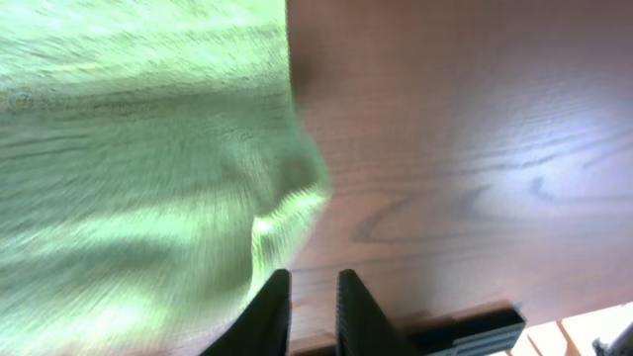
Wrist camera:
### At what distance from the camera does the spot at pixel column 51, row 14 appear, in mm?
Close to 151 millimetres.

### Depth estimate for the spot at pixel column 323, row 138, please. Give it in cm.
It's roughly 22.3 centimetres from the lens.

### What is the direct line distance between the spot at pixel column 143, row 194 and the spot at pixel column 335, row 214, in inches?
Close to 5.5 inches.

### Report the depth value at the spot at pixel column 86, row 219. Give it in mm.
Around 206 millimetres.

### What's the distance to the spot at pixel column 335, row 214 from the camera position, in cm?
Close to 25.9 centimetres.

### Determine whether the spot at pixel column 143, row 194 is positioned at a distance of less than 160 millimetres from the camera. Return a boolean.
false

